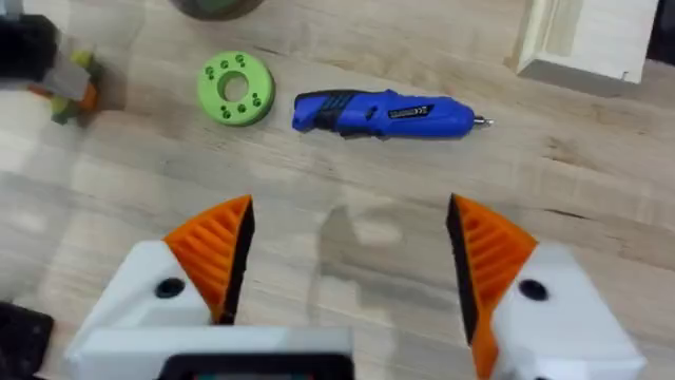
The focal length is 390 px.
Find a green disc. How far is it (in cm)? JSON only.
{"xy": [237, 89], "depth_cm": 47.2}
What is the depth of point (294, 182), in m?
0.464
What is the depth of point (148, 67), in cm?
48.1
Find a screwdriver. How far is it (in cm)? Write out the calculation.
Pixel: (385, 114)
Edges: (293, 112), (476, 115)
Size in the image = sqrt((476 - 293)^2 + (115 - 112)^2) = 183 px
True size ≈ 20.3 cm
Distance = focal length * true size / size in the image = 390 * 20.3 / 183 = 43.3 cm
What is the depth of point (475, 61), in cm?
46.7
